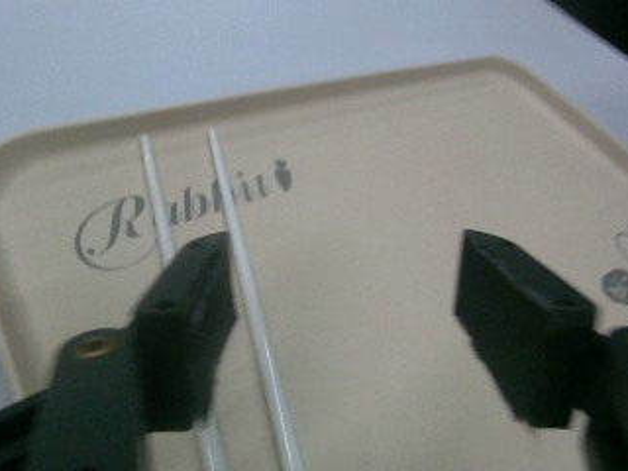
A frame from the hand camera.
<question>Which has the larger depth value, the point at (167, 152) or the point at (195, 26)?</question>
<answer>The point at (195, 26).</answer>
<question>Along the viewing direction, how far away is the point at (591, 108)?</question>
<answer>365 mm.</answer>
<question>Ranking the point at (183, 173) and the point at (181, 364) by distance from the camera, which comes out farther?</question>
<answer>The point at (183, 173).</answer>
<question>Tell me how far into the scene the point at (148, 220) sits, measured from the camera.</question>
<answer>170 mm.</answer>
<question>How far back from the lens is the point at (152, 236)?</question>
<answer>166 mm.</answer>
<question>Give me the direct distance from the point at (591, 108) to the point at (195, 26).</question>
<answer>327 mm.</answer>
